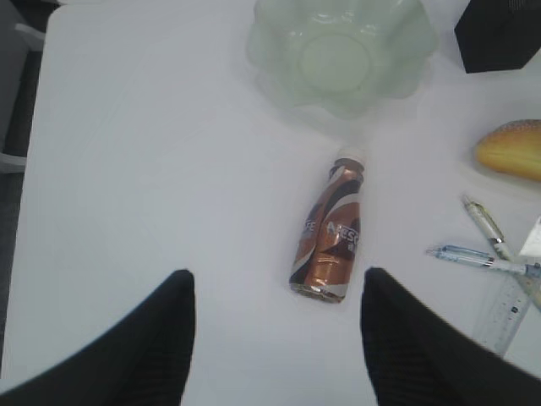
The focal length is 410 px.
The separation between the fingertips and the bottle at 330,238 measures 284 mm.
